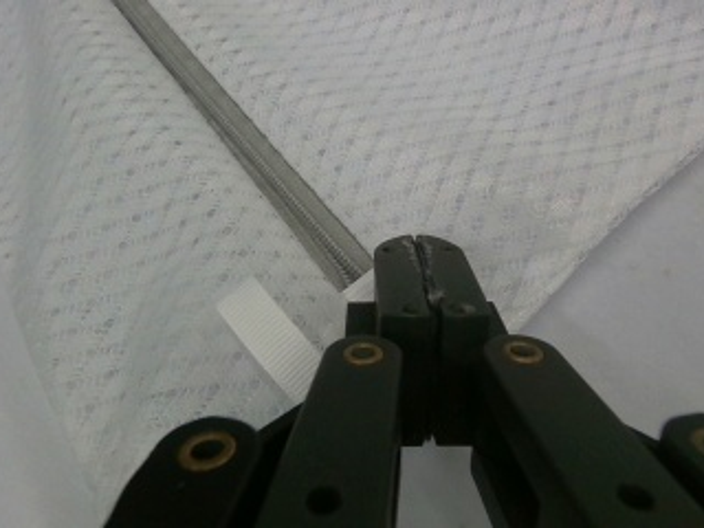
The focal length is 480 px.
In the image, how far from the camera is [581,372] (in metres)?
0.101

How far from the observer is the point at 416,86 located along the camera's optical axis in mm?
140

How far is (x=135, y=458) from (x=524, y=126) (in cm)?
12.0

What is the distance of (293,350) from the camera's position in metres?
0.081

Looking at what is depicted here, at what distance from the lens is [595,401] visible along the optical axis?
0.058 meters

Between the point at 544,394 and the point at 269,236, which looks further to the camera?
the point at 269,236

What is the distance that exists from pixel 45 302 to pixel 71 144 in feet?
0.157

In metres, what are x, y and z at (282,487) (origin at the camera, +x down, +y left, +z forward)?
(0.023, 0.007, 0.049)

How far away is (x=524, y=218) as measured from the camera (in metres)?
0.115

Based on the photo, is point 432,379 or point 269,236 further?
point 269,236

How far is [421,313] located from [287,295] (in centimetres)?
3.4

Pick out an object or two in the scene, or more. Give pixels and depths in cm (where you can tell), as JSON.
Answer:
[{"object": "white mesh laundry bag", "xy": [537, 122]}, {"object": "grey zipper", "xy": [251, 150], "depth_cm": 14.0}]

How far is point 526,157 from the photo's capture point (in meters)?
0.123

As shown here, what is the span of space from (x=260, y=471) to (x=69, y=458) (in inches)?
3.26

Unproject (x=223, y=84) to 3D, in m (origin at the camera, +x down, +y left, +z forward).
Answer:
(-0.057, 0.040, 0.154)

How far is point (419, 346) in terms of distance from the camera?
0.075 metres

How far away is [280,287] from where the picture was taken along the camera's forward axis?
3.92 inches

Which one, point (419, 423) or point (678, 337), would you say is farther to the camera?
point (678, 337)
